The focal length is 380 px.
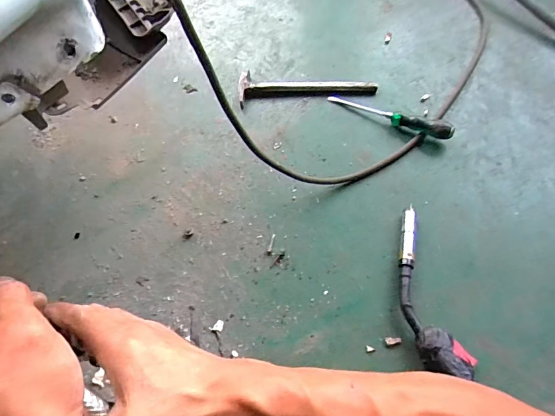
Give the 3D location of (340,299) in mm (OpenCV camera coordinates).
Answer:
(101, 146, 613)

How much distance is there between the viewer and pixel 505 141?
789 millimetres

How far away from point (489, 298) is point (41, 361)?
0.588m

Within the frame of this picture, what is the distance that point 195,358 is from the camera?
0.271m

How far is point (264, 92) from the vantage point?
88.6 centimetres

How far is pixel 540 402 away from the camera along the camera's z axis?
501 mm

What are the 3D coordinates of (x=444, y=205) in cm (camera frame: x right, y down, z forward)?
(29.8, -0.4, 68.6)

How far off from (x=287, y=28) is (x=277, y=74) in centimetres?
19.1

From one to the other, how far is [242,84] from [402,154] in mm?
396

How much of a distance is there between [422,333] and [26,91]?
1.781ft

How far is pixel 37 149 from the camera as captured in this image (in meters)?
0.863

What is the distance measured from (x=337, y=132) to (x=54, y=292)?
62.0 cm

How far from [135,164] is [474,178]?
68.1 centimetres

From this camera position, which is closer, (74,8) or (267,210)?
(74,8)

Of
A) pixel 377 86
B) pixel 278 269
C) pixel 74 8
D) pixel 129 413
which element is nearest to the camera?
pixel 74 8

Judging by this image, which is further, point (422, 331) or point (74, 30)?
point (422, 331)

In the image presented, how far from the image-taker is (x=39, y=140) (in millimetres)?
870

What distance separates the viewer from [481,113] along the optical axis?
822 mm

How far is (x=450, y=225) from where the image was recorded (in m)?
0.654

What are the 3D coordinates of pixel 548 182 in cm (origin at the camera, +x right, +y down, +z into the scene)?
(51.7, -4.9, 73.4)

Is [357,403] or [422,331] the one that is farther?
[422,331]

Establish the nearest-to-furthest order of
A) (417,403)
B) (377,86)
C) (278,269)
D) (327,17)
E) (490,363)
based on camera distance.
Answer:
(417,403) < (490,363) < (278,269) < (377,86) < (327,17)

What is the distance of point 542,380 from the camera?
51.2cm
